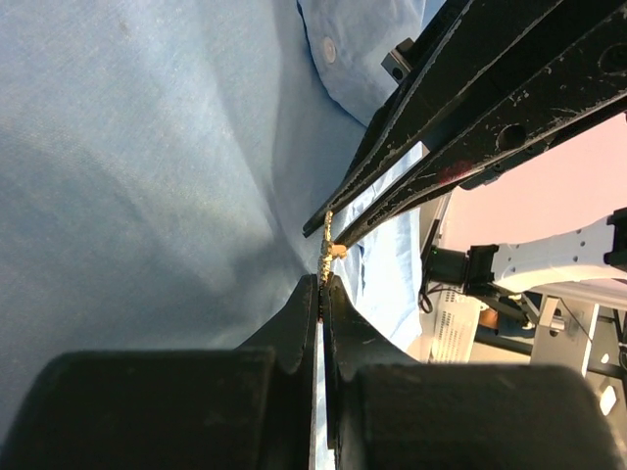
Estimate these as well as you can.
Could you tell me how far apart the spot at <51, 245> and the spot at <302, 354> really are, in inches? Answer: 2.3 in
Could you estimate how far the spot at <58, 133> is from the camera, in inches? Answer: 3.1 in
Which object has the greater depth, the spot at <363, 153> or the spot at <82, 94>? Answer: the spot at <363, 153>
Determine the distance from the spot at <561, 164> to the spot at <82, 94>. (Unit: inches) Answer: 35.2 in
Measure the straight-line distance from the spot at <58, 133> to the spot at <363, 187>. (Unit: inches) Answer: 3.9 in
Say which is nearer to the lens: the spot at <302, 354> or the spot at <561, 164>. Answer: the spot at <302, 354>
